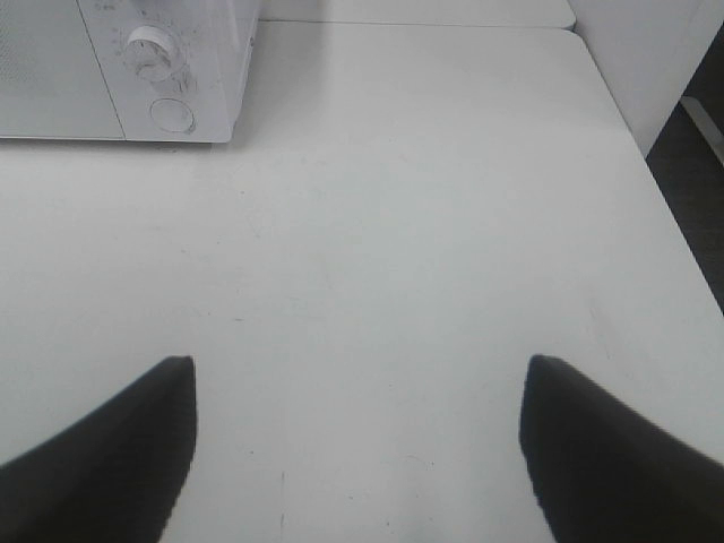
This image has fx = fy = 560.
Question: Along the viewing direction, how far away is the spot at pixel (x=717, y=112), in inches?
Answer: Approx. 70.0 inches

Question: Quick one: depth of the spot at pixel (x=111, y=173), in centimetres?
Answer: Approx. 50.4 centimetres

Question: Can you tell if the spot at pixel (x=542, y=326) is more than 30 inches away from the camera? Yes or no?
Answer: No

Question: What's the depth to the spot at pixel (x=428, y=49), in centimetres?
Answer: Approx. 65.7 centimetres

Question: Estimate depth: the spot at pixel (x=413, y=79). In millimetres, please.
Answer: Approx. 616 millimetres

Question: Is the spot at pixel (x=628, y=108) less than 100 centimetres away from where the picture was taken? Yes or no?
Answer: Yes

